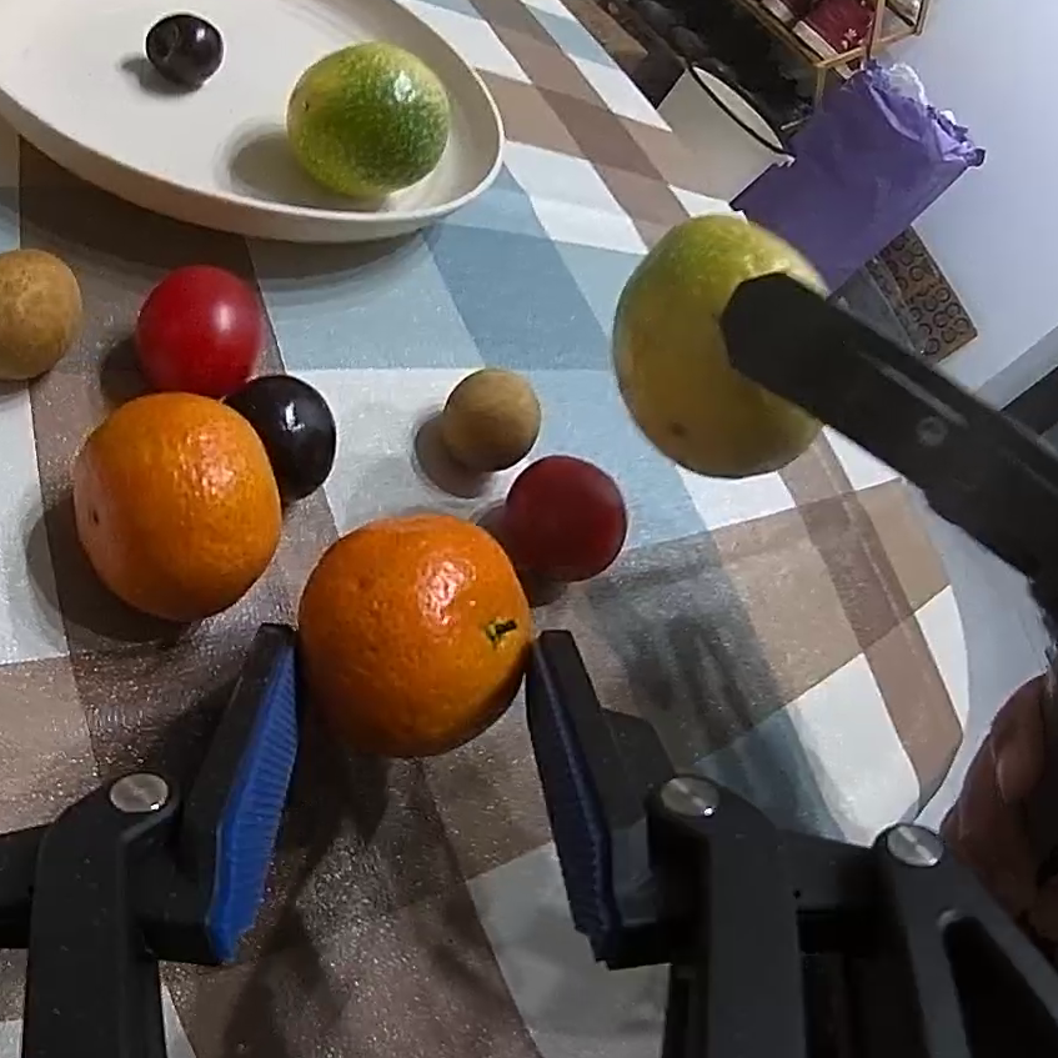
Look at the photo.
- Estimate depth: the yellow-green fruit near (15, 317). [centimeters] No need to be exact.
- 18 cm.
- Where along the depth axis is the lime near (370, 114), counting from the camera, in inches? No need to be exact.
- 10 in.
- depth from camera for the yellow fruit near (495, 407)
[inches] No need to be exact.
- 10 in.
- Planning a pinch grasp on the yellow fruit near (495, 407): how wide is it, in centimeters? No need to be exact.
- 3 cm.
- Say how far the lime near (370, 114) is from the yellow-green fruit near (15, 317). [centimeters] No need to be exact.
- 15 cm.
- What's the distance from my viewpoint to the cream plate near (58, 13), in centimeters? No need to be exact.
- 28 cm.
